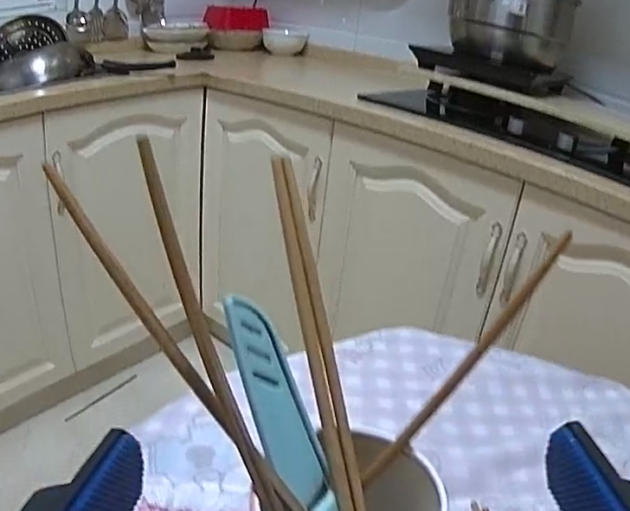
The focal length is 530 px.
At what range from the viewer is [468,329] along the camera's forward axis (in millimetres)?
987

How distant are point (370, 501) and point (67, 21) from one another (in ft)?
5.451

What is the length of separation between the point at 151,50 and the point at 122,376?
1.037 m

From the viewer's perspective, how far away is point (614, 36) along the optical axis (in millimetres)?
1112

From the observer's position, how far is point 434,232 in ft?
3.197

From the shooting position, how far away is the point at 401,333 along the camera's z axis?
48.8 centimetres

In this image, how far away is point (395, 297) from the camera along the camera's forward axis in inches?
42.66

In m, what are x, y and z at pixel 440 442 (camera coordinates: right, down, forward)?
(0.091, 0.136, 0.366)

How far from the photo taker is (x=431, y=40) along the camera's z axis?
1.449 metres

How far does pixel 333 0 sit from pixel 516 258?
1.155m

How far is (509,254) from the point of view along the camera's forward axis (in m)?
0.888

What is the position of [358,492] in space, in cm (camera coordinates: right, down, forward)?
(1.9, 10.6, 22.1)

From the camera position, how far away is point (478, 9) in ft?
3.209

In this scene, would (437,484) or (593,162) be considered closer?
(437,484)

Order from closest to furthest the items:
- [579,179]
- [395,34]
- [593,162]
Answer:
[579,179], [593,162], [395,34]

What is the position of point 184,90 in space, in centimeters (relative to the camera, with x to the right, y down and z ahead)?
(-31.6, -40.1, 122.2)

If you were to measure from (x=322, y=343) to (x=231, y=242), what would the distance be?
46.08 inches

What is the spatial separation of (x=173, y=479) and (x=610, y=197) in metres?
0.732

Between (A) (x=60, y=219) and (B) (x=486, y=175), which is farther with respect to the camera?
(A) (x=60, y=219)

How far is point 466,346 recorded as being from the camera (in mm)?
476

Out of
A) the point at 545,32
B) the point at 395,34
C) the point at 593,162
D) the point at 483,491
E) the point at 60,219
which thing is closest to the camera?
the point at 483,491

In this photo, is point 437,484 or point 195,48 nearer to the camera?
point 437,484

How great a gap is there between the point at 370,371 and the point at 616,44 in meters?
1.171
